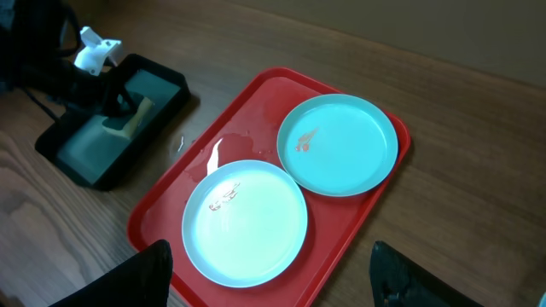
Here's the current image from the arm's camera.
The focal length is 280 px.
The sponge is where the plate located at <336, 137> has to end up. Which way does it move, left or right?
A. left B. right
A
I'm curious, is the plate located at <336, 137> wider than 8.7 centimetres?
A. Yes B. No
A
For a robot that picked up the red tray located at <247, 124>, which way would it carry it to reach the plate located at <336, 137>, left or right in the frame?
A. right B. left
A
